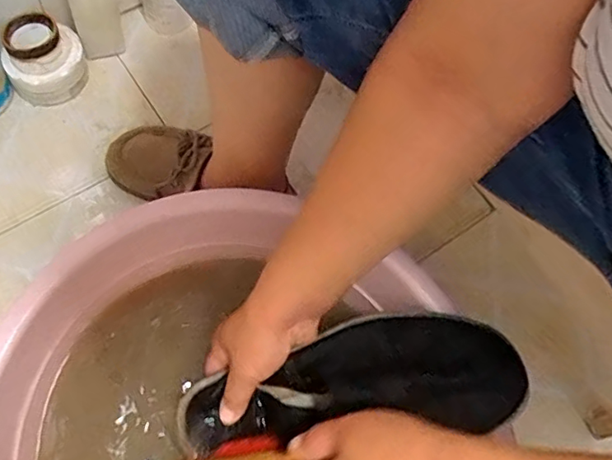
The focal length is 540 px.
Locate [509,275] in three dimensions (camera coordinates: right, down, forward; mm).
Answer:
(234, 51, 687)

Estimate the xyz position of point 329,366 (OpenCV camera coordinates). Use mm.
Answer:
(16, 111, 466)

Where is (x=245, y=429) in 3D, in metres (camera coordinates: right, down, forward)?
(-0.053, 0.164, 0.466)

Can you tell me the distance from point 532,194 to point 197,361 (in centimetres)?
33.6

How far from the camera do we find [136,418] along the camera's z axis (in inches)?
19.13

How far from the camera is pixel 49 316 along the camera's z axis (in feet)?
1.43

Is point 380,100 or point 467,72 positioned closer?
point 467,72

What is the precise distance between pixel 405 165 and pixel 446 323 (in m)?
0.18

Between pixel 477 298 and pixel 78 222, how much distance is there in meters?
0.50

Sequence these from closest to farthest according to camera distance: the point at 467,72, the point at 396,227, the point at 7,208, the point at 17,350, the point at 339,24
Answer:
the point at 467,72
the point at 339,24
the point at 396,227
the point at 17,350
the point at 7,208

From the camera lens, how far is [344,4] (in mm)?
322

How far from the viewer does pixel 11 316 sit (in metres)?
0.42

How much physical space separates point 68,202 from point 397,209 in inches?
18.65

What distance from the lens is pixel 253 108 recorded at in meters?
0.46

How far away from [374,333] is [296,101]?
20.8 centimetres

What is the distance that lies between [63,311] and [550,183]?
38.9 centimetres

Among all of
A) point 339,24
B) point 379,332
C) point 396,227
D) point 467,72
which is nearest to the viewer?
point 467,72

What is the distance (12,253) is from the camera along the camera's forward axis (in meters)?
0.62

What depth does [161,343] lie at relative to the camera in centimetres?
52.9

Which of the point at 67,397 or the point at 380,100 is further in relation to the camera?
the point at 67,397

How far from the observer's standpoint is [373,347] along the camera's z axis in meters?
0.47

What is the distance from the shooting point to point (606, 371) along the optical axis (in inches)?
26.52

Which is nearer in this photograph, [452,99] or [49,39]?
[452,99]
